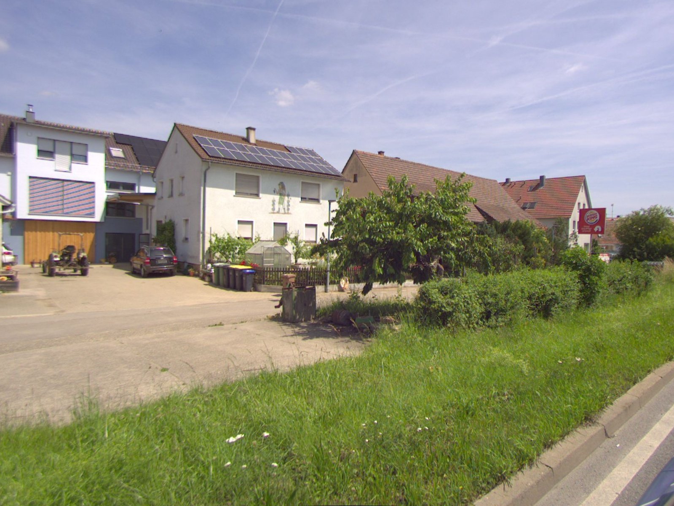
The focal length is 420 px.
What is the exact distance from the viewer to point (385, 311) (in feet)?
36.1

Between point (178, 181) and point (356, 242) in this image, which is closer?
point (356, 242)

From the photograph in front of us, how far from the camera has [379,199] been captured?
9.30 meters

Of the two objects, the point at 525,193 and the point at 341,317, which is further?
the point at 525,193

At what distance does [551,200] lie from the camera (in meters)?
58.2

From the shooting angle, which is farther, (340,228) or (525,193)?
(525,193)

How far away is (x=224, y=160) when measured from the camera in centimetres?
2463

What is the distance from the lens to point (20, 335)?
32.5 ft

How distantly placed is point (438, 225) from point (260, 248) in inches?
578

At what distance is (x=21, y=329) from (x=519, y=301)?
11.9 meters

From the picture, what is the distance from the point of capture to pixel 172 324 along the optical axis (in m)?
11.2

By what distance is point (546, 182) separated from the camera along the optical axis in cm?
6092

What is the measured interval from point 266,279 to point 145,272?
28.3 feet

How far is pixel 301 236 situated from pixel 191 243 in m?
7.18

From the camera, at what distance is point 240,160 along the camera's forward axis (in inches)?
1006

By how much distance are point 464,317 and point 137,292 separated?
15.2 meters

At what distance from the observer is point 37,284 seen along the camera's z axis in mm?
19645

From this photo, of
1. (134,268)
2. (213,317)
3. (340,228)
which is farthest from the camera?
(134,268)

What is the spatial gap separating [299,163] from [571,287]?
21.0 m

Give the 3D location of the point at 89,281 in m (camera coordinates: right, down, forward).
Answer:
(-12.40, 1.35, 21.47)

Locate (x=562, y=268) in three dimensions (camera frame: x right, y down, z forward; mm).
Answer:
(6552, 442, 11928)

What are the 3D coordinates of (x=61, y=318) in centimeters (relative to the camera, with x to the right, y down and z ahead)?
(-775, 178, 1209)

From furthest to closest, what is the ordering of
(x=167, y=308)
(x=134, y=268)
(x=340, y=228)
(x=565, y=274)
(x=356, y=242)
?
(x=134, y=268), (x=167, y=308), (x=565, y=274), (x=340, y=228), (x=356, y=242)
